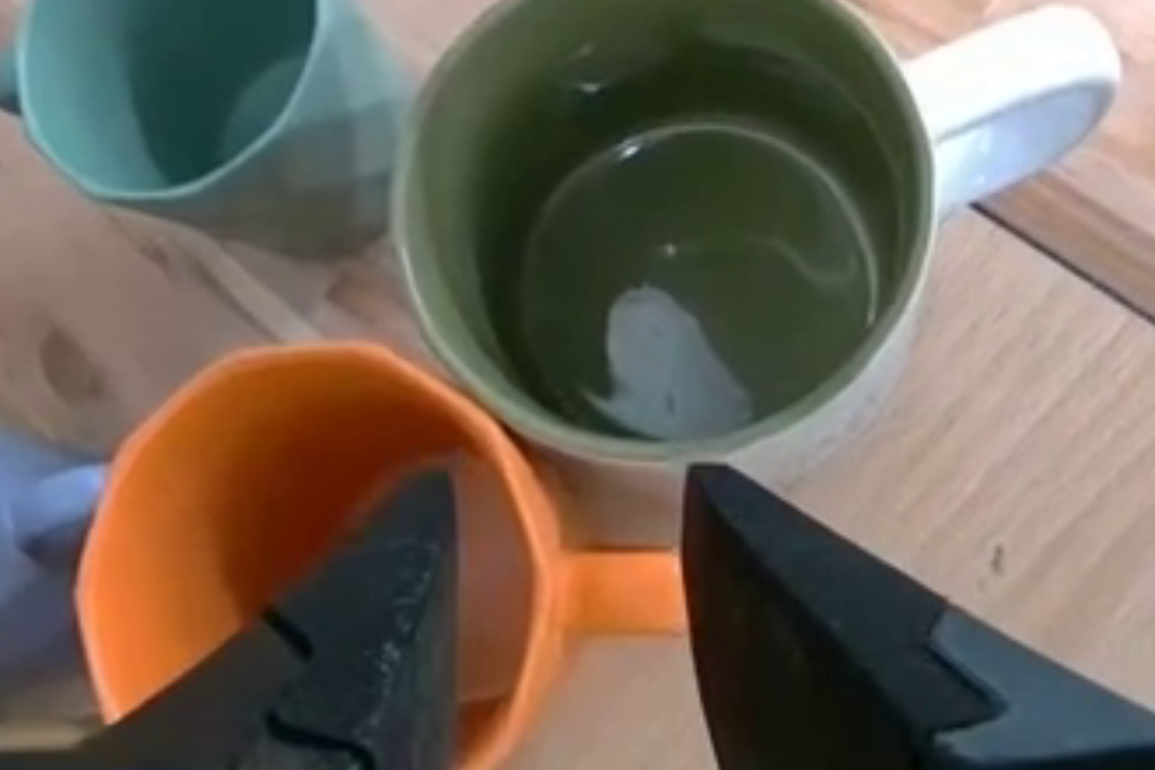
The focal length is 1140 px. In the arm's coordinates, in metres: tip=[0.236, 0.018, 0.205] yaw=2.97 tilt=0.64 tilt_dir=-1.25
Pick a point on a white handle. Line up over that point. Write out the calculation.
White handle: pixel (1013, 89)
Spot straight below the gripper: (779, 535)
Error right in the picture: about 0.053 m
Error up in the picture: about 0.073 m
Picture right, in the arm's axes = (cos(yaw), sin(yaw)) = (cos(2.97), sin(2.97)) = (-0.985, 0.171)
Picture up, in the arm's axes = (-sin(yaw), cos(yaw)) = (-0.171, -0.985)
Move = error right * picture right + error up * picture up = 0.053 * (-0.985, 0.171) + 0.073 * (-0.171, -0.985) = (-0.065, -0.063) m
Target = tip + move = (0.236, 0.018) + (-0.065, -0.063) = (0.171, -0.045) m
Distance to move = sqrt((-0.065)^2 + (-0.063)^2) = 0.091 m
Lined up before moving (within 0.02 m)? 0.091 >= 0.02, so no
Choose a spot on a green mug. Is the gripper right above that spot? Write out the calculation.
Green mug: pixel (204, 85)
Spot straight below the gripper: (779, 535)
Error right in the picture: about -0.164 m
Error up in the picture: about 0.139 m
Picture right, in the arm's axes = (cos(yaw), sin(yaw)) = (cos(2.97), sin(2.97)) = (-0.985, 0.171)
Picture up, in the arm's axes = (-sin(yaw), cos(yaw)) = (-0.171, -0.985)
Move = error right * picture right + error up * picture up = -0.164 * (-0.985, 0.171) + 0.139 * (-0.171, -0.985) = (0.138, -0.165) m
Target = tip + move = (0.236, 0.018) + (0.138, -0.165) = (0.374, -0.147) m
Distance to move = sqrt(0.138^2 + (-0.165)^2) = 0.215 m
Lined up (within 0.02 m)? 0.215 >= 0.02, so no
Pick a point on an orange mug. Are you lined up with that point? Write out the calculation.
Orange mug: pixel (281, 442)
Spot straight below the gripper: (779, 535)
Error right in the picture: about -0.092 m
Error up in the picture: about 0.019 m
Picture right, in the arm's axes = (cos(yaw), sin(yaw)) = (cos(2.97), sin(2.97)) = (-0.985, 0.171)
Picture up, in the arm's axes = (-sin(yaw), cos(yaw)) = (-0.171, -0.985)
Move = error right * picture right + error up * picture up = -0.092 * (-0.985, 0.171) + 0.019 * (-0.171, -0.985) = (0.087, -0.034) m
Target = tip + move = (0.236, 0.018) + (0.087, -0.034) = (0.323, -0.016) m
Distance to move = sqrt(0.087^2 + (-0.034)^2) = 0.093 m
Lined up (within 0.02 m)? 0.093 >= 0.02, so no
